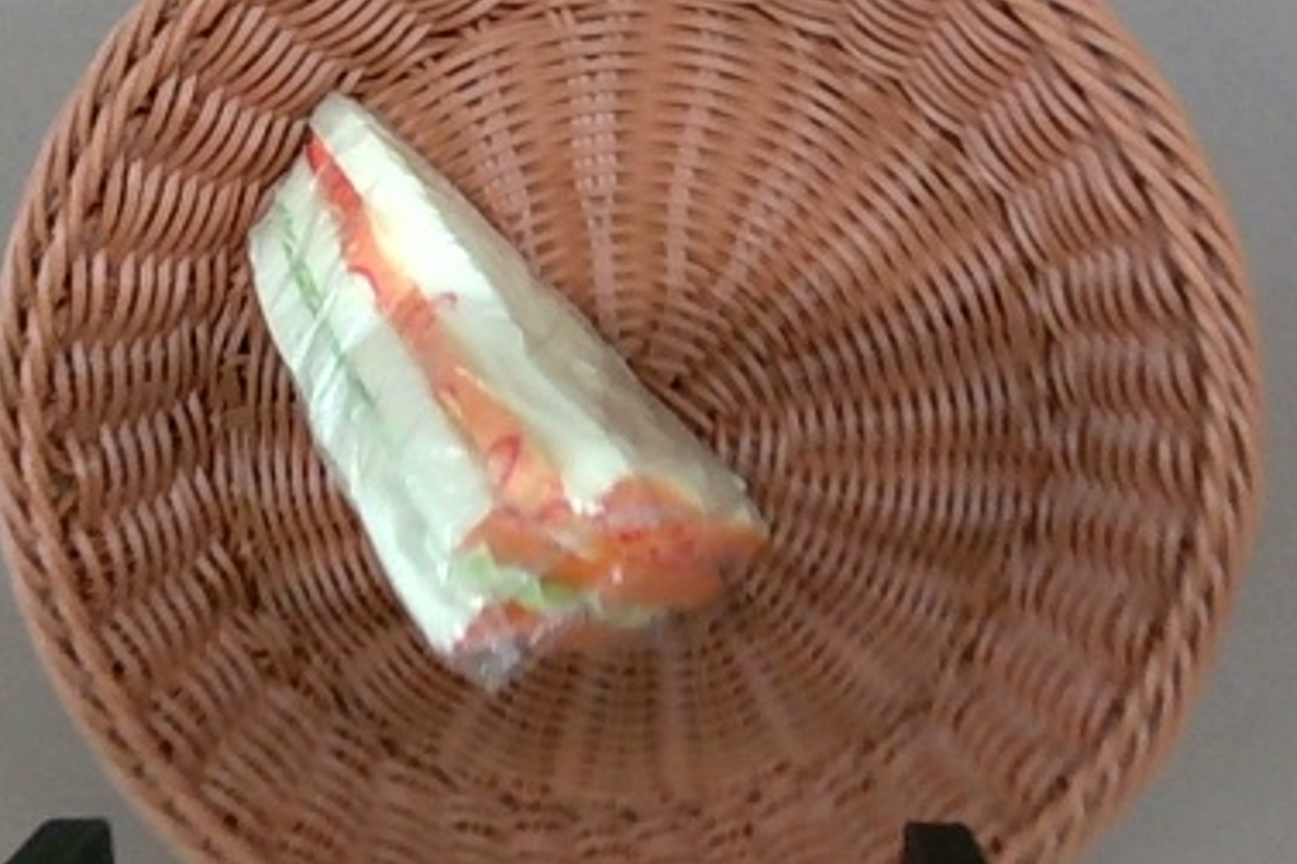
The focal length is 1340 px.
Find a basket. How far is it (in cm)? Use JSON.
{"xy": [954, 259], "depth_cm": 33.2}
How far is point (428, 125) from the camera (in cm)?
33.2
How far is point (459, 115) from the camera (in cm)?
33.1
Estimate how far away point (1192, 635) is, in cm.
30.6
